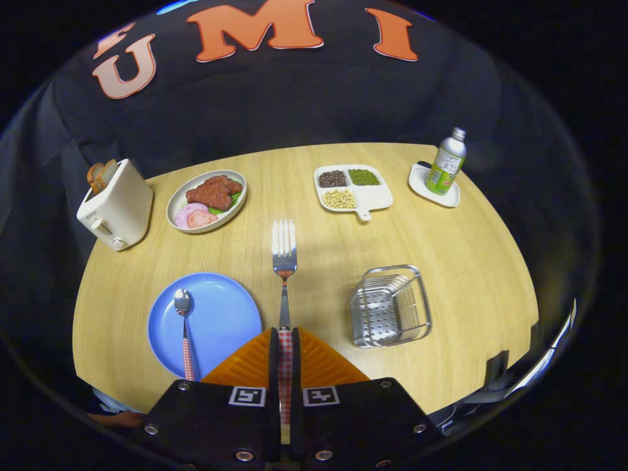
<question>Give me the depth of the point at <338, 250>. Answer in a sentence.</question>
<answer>The camera is 0.360 metres from the point at <338, 250>.</answer>
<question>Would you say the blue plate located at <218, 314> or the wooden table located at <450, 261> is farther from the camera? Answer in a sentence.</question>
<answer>The wooden table lies farther out.</answer>
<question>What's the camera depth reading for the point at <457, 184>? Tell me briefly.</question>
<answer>Roughly 0.464 metres from the viewpoint.</answer>
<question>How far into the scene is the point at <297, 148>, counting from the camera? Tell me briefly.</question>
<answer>Looks like 0.599 metres.</answer>
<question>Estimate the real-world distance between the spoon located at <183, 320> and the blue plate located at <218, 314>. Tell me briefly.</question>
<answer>Estimated: 0.065 metres.</answer>
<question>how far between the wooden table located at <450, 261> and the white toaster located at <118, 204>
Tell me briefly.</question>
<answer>About 0.660 metres.</answer>
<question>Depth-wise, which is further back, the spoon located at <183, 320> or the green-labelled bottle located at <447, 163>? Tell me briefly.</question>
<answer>The green-labelled bottle, I'd say.</answer>
